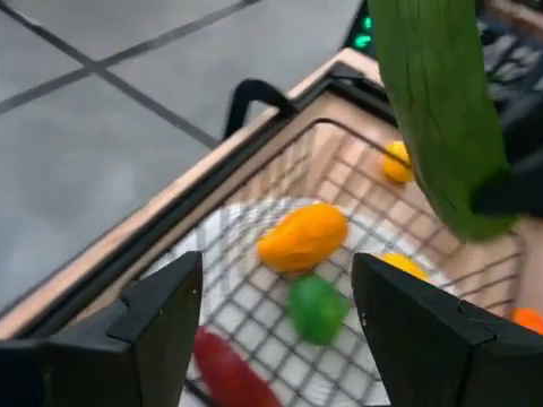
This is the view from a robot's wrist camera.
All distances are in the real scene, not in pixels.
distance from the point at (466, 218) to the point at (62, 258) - 127.2 centimetres
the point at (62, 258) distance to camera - 117.5 centimetres
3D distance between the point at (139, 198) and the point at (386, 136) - 106.1 centimetres
